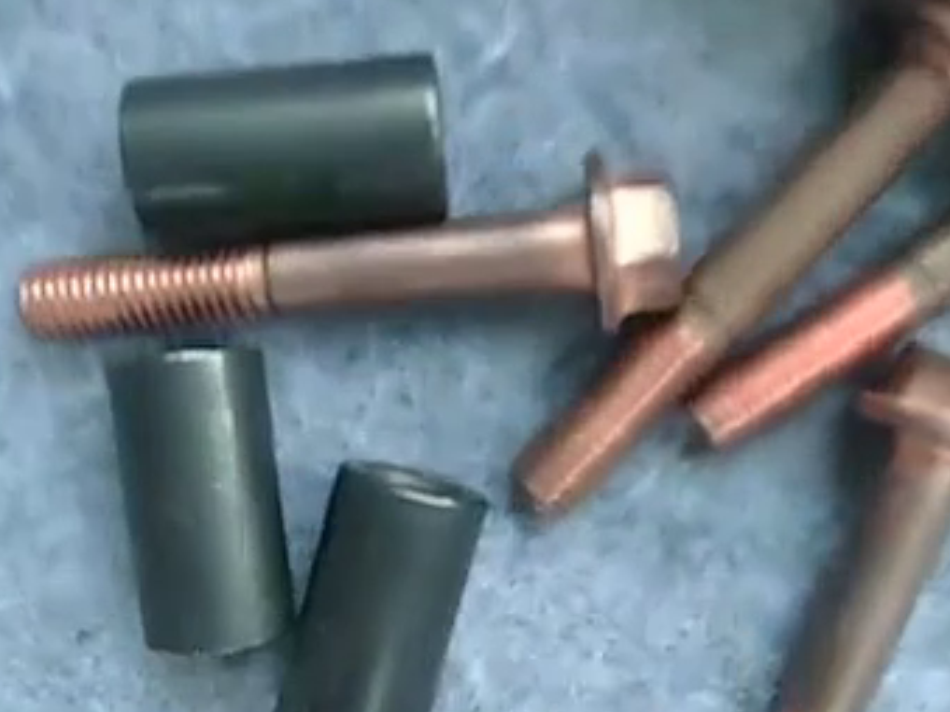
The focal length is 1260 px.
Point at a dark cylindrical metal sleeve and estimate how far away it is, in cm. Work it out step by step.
Position in the image: (399, 525)
Opposite edges: (307, 601), (448, 640)
Size in the image = √((448 - 307)² + (640 - 601)²) = 146 px
Physical size ≈ 1.7 cm
Depth = focal length · physical size / size in the image = 1260 · 1.7 / 146 = 14.7 cm
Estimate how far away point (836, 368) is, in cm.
14.2
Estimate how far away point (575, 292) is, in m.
0.138
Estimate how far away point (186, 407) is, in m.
0.139
